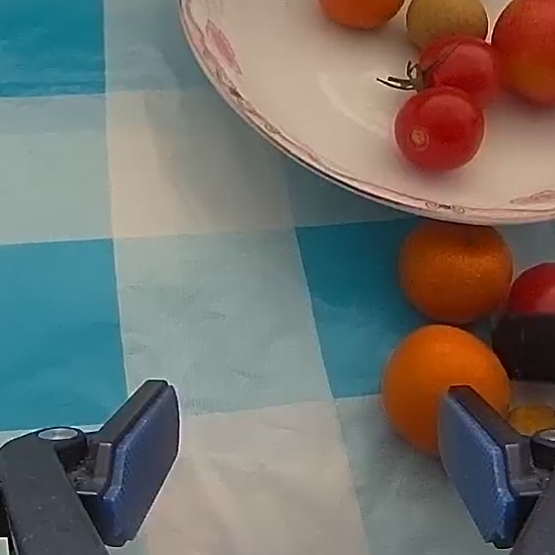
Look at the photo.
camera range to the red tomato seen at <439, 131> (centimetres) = 22.9
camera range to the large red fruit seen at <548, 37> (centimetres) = 24.3
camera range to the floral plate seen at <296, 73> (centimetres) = 25.7
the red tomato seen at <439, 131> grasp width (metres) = 0.029
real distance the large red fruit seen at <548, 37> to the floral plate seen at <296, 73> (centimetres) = 9.0
